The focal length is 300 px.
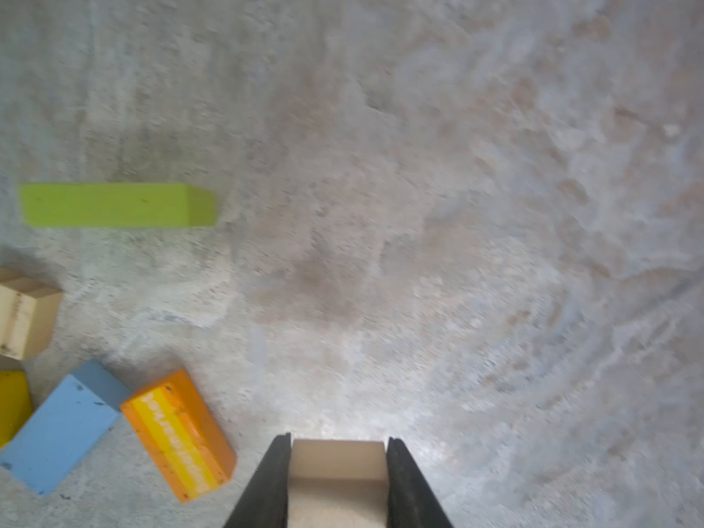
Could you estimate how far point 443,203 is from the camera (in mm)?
148

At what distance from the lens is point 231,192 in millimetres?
137

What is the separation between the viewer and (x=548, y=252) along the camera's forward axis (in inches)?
6.15

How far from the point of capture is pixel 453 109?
14.3cm

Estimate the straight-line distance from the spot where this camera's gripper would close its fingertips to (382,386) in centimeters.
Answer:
7.0

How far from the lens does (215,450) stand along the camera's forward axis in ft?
0.462

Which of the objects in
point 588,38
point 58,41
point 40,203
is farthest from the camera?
point 588,38

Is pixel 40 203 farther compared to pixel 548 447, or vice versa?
pixel 548 447

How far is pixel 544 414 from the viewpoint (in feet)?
0.551

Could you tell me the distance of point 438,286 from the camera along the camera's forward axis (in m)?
0.153

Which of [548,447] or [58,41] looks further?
[548,447]

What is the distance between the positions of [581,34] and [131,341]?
0.820ft

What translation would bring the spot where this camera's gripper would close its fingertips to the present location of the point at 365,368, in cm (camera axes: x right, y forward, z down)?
(1.4, 6.4, -0.4)

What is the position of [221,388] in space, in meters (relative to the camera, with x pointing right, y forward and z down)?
(-0.069, 0.148, 0.061)

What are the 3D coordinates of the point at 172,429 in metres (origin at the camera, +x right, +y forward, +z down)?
(-0.087, 0.133, 0.075)

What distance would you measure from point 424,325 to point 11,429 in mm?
208

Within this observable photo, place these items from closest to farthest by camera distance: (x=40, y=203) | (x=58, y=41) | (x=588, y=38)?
(x=40, y=203)
(x=58, y=41)
(x=588, y=38)

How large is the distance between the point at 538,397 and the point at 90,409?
0.229 m

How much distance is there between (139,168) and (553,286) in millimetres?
209

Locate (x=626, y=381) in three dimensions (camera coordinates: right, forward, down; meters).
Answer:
(0.151, 0.170, 0.061)

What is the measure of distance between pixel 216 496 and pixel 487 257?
19.1cm

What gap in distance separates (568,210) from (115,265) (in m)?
0.223

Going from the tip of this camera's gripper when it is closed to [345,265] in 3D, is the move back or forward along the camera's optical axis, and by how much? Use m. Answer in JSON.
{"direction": "forward", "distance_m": 0.056}

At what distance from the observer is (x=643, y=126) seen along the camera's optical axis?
0.153 metres

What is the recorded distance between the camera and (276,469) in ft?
0.239

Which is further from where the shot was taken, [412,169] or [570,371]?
[570,371]

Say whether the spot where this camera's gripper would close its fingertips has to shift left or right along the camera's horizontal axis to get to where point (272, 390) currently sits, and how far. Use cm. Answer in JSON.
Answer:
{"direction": "left", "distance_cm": 3.6}
